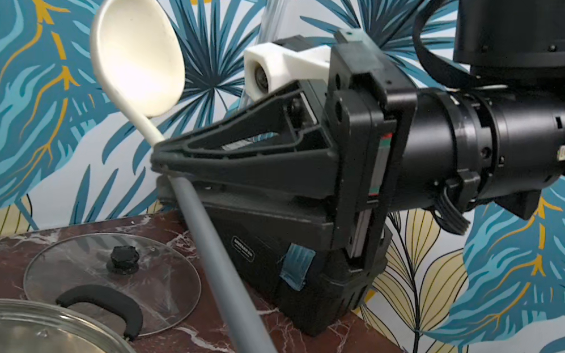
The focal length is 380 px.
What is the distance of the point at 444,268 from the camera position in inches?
27.12

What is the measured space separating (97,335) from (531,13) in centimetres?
40.5

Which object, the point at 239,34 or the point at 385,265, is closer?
the point at 385,265

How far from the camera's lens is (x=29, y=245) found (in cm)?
62.6

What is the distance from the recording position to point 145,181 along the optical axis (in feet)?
2.747

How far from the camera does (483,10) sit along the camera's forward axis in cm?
17.5

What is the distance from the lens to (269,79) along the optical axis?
23.8cm

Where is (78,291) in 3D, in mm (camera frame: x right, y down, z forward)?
(-204, 110, 401)

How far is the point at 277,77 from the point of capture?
236 millimetres

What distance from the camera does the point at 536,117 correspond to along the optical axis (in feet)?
0.597

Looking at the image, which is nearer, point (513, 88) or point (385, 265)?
point (513, 88)

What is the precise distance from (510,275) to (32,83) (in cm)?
82.1

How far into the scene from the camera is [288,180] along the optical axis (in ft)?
0.528

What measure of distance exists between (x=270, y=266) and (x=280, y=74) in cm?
47.8

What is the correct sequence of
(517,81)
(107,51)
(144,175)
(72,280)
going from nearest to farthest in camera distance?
(517,81), (107,51), (72,280), (144,175)

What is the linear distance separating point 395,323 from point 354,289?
0.180 metres

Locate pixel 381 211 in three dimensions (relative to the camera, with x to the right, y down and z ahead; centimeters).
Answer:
(4.7, 1.5, 17.3)

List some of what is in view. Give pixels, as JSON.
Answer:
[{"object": "lid", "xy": [76, 275]}]
